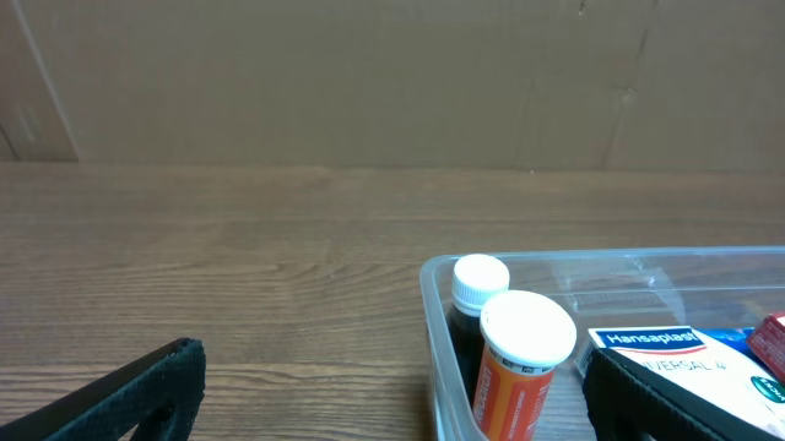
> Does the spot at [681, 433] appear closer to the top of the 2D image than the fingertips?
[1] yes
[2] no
[2]
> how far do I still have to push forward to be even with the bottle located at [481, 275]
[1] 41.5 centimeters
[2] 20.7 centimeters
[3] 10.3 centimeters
[3]
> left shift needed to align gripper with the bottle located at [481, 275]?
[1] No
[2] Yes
[1]
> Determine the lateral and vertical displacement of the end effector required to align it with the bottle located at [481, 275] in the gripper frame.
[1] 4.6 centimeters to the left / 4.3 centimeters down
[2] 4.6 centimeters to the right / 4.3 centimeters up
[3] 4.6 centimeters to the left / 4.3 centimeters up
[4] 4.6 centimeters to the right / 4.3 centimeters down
[4]
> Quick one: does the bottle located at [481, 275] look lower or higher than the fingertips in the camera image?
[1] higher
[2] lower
[1]
